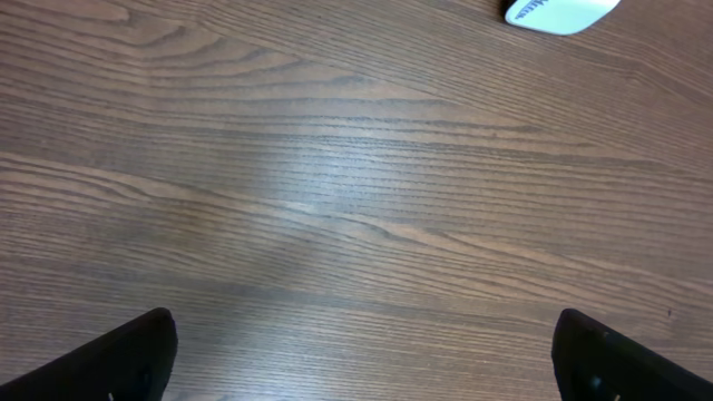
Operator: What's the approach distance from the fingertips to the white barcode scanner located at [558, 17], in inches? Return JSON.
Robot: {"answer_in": 11.8}
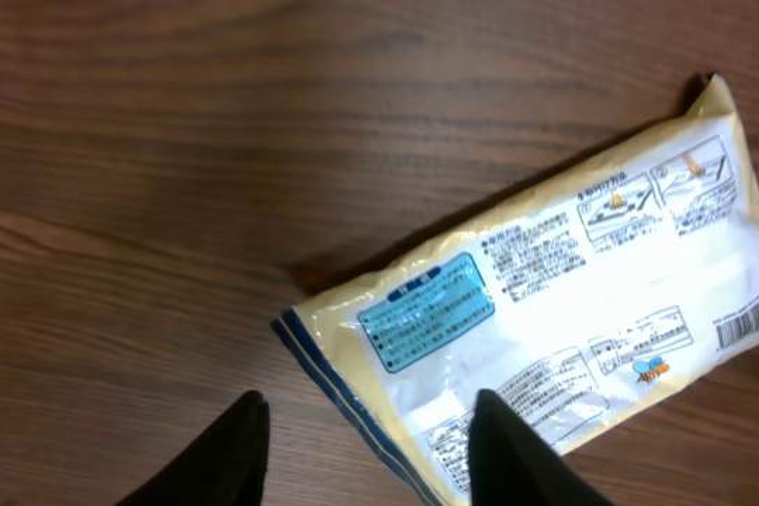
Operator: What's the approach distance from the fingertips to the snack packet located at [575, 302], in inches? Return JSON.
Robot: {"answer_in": 4.2}
